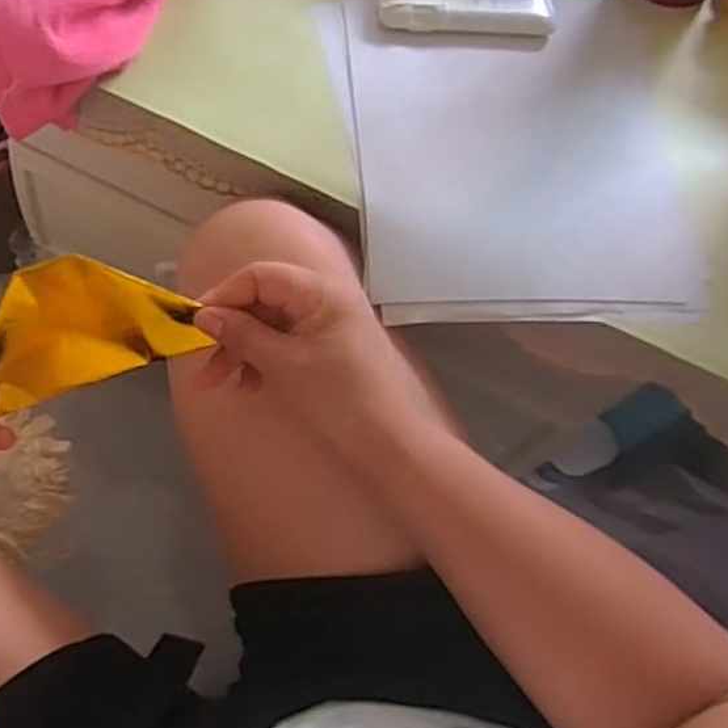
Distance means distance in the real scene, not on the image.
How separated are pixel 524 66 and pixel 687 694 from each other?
15.81 inches

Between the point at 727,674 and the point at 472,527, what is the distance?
12.1 centimetres

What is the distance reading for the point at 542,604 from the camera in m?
0.409

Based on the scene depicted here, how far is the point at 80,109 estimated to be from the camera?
51.8 cm

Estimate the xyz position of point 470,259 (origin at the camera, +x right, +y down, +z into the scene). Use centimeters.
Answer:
(5.9, -6.7, 50.0)

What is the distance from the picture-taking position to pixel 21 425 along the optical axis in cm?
59.0

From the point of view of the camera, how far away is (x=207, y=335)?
41.2cm

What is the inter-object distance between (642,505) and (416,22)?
0.516 m

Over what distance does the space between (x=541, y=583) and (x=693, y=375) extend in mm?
189

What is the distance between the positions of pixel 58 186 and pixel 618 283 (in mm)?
479

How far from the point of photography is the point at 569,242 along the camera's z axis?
0.513 m

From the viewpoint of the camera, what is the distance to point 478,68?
57.1 centimetres

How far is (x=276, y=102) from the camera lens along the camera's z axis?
0.519 metres

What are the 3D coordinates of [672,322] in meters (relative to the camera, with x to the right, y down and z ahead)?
(0.176, -0.029, 0.519)

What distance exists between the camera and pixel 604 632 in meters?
0.407

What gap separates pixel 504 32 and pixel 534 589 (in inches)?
15.28

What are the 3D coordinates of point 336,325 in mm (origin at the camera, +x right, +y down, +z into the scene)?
(-17, -21, 397)

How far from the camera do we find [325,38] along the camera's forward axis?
55.1cm
